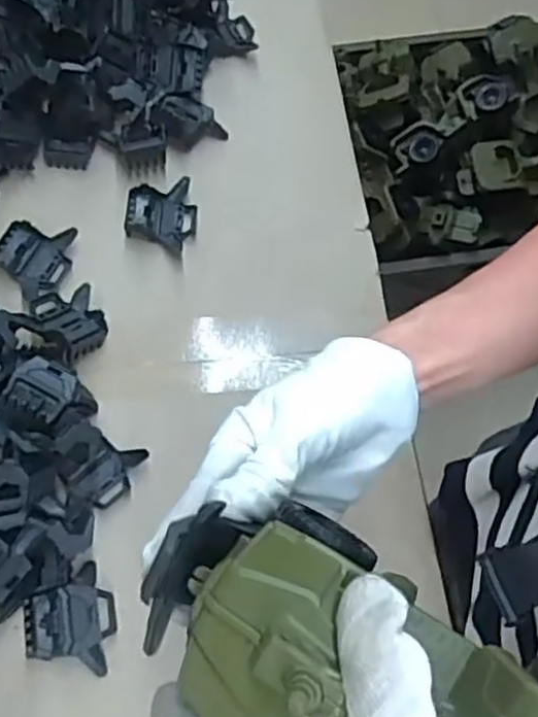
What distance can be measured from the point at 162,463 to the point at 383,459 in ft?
0.693

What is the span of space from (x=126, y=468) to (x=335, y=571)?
0.915 ft

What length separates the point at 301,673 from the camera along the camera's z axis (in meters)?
0.250

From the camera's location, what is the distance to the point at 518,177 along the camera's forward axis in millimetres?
1008

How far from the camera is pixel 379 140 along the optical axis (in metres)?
1.051

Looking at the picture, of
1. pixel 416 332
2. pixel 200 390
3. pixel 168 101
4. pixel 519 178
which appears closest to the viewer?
pixel 416 332

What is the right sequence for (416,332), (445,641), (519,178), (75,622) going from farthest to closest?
(519,178) > (75,622) > (416,332) > (445,641)

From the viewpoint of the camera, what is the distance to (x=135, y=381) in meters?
0.554

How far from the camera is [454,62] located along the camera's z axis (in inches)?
44.34

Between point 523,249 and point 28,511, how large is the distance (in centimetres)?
32.3

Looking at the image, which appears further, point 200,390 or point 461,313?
point 200,390

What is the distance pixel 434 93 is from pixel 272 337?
67.2 centimetres

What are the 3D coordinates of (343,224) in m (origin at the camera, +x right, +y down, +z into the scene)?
(0.062, -0.111, 0.617)

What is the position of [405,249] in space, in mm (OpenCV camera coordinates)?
(186, -149, 1023)

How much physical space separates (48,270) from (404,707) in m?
0.437

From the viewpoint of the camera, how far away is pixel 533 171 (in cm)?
101.5

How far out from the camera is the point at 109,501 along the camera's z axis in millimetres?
509

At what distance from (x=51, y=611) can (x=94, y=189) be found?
33.1 centimetres

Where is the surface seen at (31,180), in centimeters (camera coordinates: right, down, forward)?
(-19.6, -14.7, 61.1)

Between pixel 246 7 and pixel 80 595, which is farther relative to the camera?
pixel 246 7

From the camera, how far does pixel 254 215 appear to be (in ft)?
2.028

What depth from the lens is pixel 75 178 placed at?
61.7 cm
